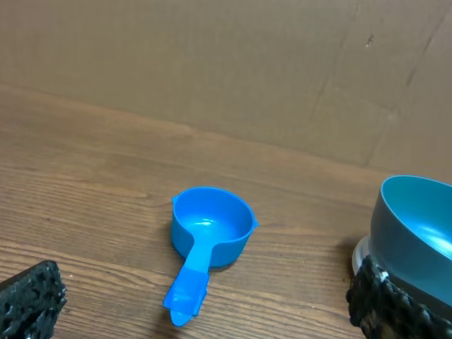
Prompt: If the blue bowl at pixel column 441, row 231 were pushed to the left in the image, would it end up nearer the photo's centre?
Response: yes

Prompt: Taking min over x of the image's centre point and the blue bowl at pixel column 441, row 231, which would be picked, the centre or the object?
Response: the centre

